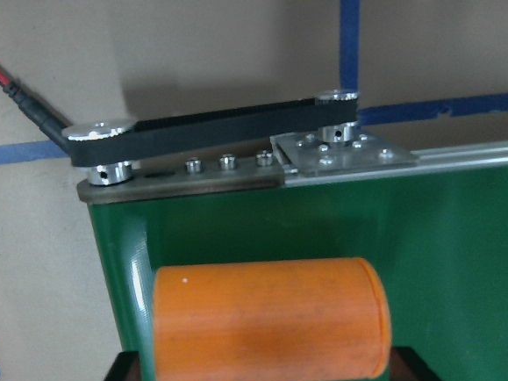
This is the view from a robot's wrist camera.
If the black connector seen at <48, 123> is tapped gently on its right side as the camera sees it, so it shifts a bit, are the orange cylinder seen at <259, 324> and the black connector closer together or further apart afterwards?
Further apart

Suppose the black connector gets bumped leftward in the photo. Does that move it toward the centre?
No

If objects in the photo were listed from top to bottom, which of the black connector or the orange cylinder seen at <259, 324> would come earlier?
The black connector

